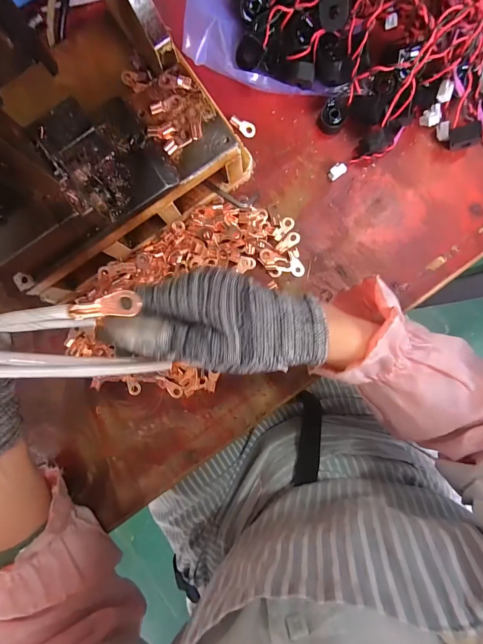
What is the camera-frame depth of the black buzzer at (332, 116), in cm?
30.2
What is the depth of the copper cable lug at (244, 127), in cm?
31.2
